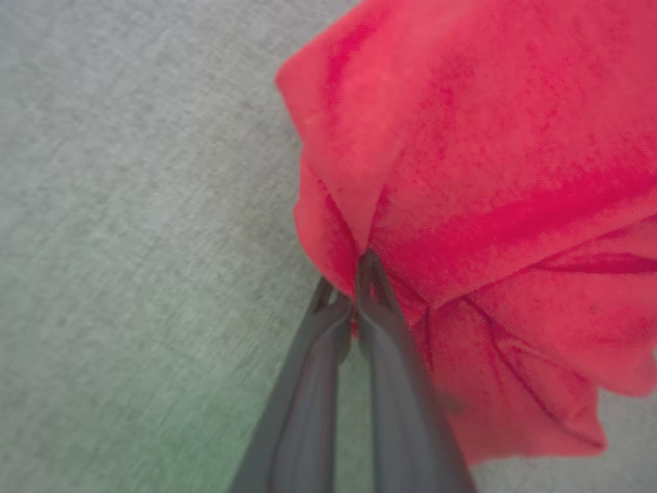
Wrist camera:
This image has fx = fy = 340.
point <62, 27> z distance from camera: 0.108 metres
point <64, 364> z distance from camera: 0.098 metres
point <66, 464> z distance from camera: 0.095 metres
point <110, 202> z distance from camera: 0.102 metres
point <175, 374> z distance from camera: 0.097 metres
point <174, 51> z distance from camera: 0.105 metres
